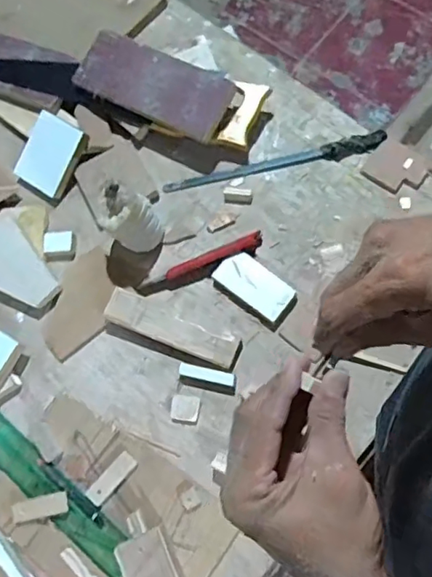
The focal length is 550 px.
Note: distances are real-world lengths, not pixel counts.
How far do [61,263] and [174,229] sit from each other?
16.0cm

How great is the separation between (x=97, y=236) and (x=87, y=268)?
0.054 metres

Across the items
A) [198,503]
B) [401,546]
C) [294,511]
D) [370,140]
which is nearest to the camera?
[294,511]

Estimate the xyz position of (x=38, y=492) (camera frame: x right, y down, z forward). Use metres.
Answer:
(-0.212, 0.244, 0.669)

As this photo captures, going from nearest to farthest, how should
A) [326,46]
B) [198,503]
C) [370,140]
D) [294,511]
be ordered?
[294,511]
[198,503]
[370,140]
[326,46]

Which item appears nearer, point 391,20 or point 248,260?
point 248,260

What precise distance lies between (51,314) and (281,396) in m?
0.493

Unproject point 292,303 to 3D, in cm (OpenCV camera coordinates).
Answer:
(9.8, 1.8, 69.6)

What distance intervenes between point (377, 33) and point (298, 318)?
3.556 ft

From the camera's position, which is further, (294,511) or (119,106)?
(119,106)

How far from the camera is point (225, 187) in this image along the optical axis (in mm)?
752

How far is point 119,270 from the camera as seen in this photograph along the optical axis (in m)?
0.742

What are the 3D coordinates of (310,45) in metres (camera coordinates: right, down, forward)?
(0.253, -0.652, 1.451)

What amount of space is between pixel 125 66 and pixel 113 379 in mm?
429

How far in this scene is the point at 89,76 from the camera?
0.756 m

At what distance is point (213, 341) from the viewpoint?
690mm

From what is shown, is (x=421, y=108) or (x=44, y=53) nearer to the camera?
(x=44, y=53)

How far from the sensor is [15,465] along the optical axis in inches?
27.00

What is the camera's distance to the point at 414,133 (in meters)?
1.443

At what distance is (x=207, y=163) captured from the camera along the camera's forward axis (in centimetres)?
77.7

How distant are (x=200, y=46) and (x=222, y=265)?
13.67 inches

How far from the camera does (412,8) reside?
1.459 meters

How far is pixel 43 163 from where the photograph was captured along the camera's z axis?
2.546ft
